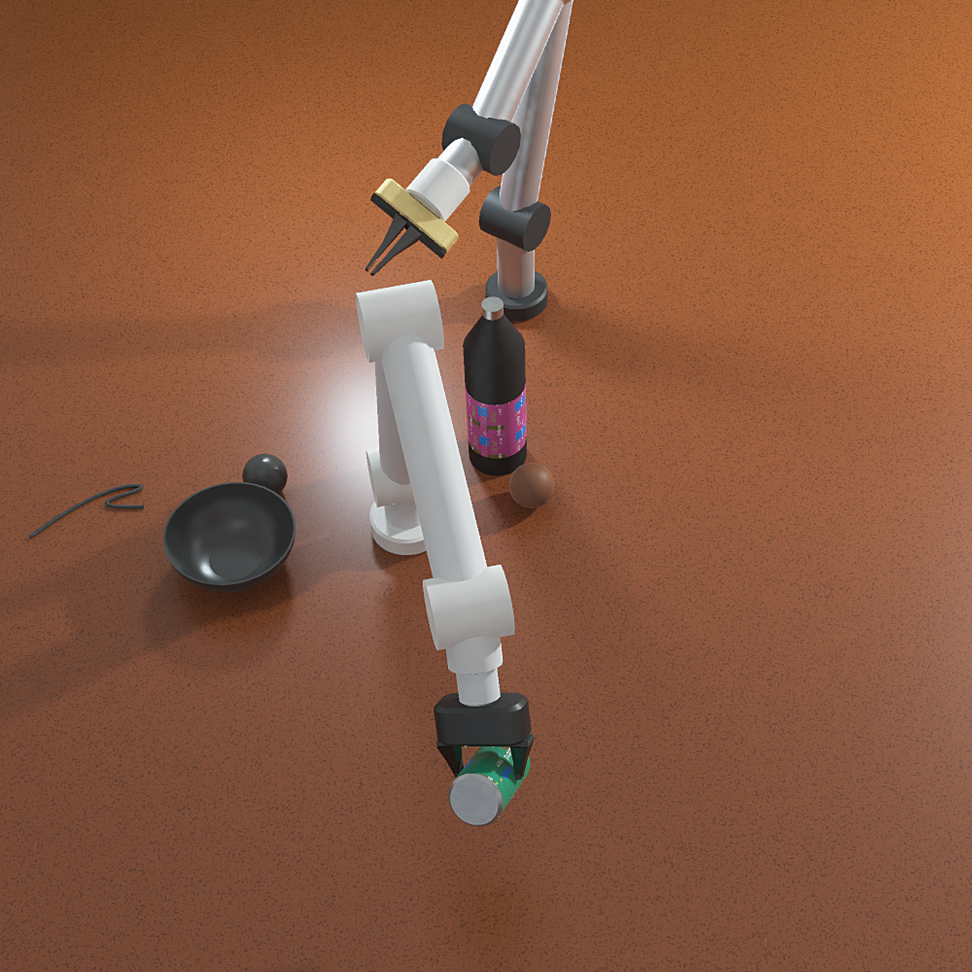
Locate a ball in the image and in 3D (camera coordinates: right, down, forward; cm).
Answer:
(532, 485), at (6.7, -0.1, 247.3)

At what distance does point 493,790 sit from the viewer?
1.949 m

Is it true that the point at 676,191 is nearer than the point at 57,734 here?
No

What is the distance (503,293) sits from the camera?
2.769 metres

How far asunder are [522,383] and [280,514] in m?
0.399

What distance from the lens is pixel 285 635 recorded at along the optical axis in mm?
2385

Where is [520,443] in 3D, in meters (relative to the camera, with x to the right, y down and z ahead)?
(0.051, -0.063, 2.535)

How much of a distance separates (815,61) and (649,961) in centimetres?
184.0

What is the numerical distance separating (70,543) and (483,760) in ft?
2.715

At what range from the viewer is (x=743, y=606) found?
7.856 ft

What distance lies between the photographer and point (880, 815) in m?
2.175

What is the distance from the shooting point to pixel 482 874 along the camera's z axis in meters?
2.137

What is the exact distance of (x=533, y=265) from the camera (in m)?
2.734

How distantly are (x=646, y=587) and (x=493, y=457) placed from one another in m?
0.307

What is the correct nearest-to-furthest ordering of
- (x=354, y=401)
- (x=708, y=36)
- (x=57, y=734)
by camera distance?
(x=57, y=734) → (x=354, y=401) → (x=708, y=36)

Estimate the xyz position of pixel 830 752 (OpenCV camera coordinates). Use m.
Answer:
(0.451, 0.349, 2.236)

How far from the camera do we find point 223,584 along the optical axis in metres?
2.366

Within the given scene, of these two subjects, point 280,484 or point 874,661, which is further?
point 280,484
